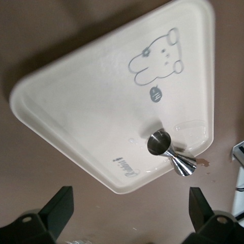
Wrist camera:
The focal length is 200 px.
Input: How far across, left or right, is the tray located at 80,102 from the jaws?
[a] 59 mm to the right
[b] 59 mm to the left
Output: b
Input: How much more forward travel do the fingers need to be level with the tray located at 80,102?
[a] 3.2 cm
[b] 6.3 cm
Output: b
